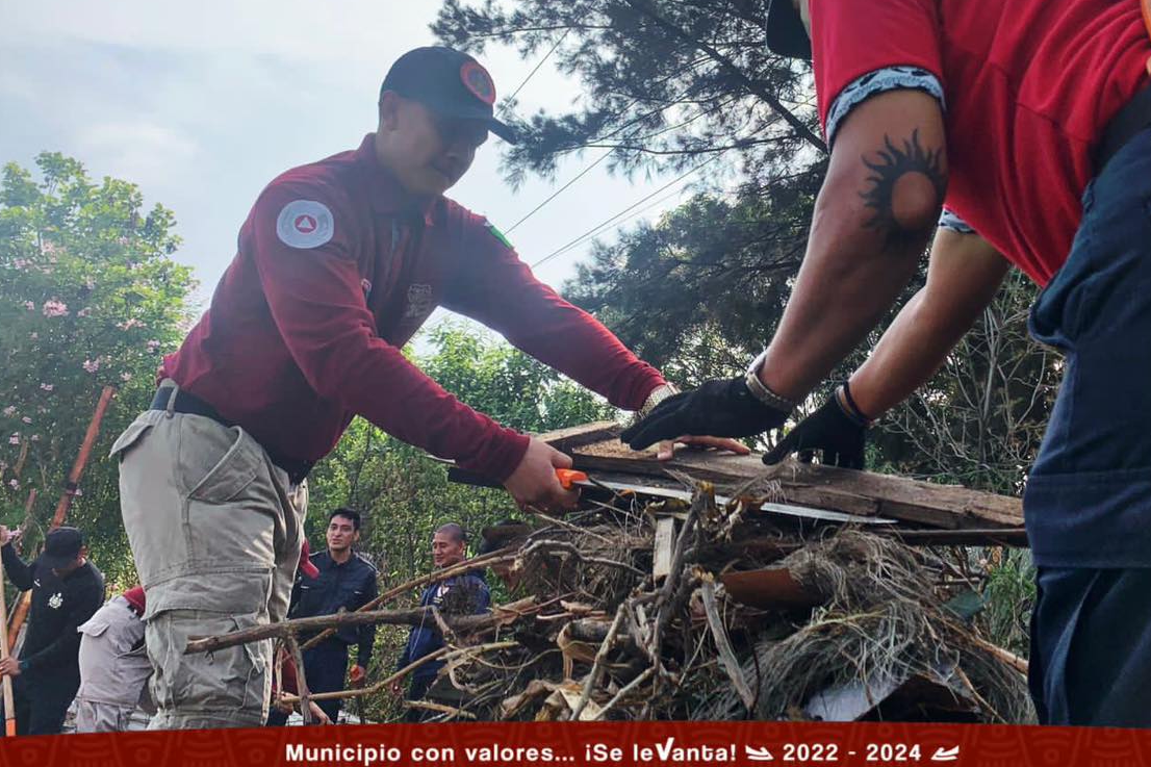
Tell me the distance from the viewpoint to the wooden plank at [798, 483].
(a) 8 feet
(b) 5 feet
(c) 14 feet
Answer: (b) 5 feet
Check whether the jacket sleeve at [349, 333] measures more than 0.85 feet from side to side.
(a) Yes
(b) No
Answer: (b) No
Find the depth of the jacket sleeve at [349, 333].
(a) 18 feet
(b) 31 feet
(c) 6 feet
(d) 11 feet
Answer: (c) 6 feet
